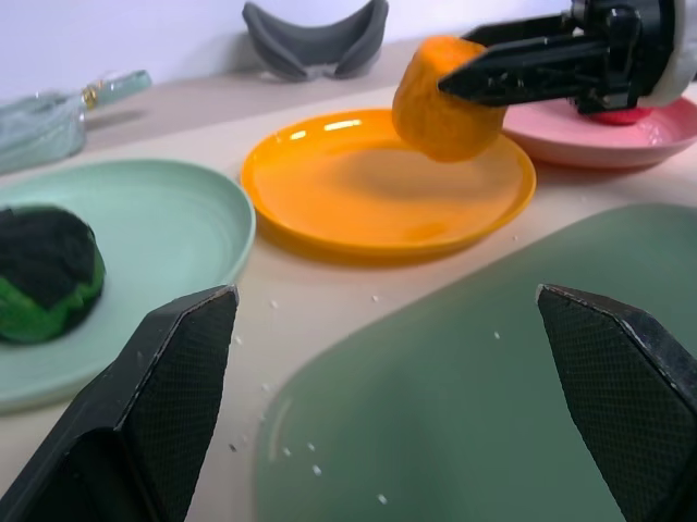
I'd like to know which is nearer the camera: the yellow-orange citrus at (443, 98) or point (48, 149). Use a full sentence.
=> Of the yellow-orange citrus at (443, 98) and point (48, 149), the camera is closer to the yellow-orange citrus at (443, 98).
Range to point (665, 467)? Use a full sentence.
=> From the lens, point (665, 467) is about 6.2 cm away.
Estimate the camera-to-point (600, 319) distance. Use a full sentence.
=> The z-distance from the camera to point (600, 319) is 7.7 cm.
